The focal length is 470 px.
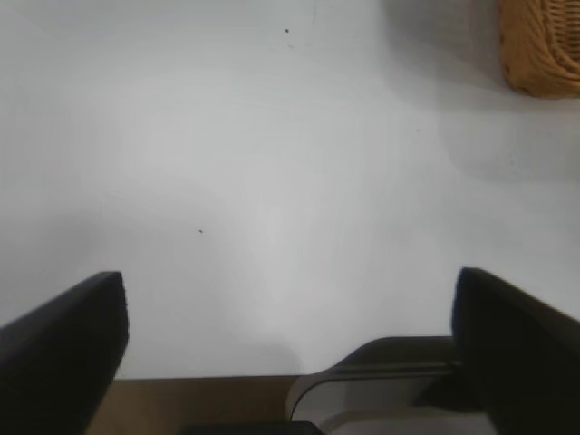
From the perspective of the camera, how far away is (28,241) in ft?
1.04

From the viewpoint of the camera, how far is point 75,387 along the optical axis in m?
0.10

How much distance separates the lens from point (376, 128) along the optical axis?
0.35 meters

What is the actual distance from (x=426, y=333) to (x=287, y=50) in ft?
0.76

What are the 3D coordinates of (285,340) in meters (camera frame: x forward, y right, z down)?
(0.323, -0.007, 0.093)

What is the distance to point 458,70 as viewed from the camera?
36.7 centimetres

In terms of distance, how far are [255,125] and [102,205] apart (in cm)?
12.1

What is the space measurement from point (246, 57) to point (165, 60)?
60mm

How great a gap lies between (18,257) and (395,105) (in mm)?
287

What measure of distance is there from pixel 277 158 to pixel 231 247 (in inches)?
2.88

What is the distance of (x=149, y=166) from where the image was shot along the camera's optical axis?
33.3cm

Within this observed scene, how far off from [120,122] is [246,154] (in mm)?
92

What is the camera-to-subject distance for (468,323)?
11.6cm

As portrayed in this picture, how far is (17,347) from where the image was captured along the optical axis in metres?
0.08

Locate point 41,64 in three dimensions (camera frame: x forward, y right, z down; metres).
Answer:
(0.338, -0.182, -0.101)

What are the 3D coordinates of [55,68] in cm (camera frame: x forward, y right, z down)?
(33.8, -17.2, -9.8)

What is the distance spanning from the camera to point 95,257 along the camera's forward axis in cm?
32.0

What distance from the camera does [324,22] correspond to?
1.190 feet
